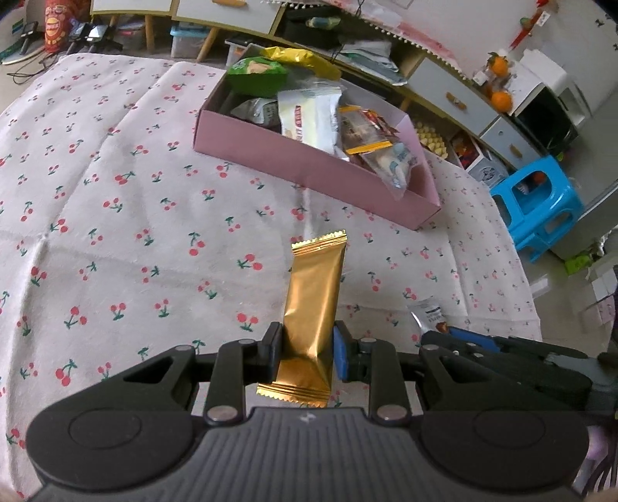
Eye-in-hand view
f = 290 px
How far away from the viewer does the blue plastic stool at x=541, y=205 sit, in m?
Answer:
~0.965 meters
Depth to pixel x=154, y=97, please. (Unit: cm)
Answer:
~24.6 centimeters
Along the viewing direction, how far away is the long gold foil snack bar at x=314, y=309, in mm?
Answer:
~149 millimeters
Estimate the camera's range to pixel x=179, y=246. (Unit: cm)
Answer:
~18.7 centimeters
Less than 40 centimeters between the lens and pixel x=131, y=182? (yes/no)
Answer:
Yes
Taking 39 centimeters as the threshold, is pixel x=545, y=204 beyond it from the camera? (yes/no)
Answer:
Yes
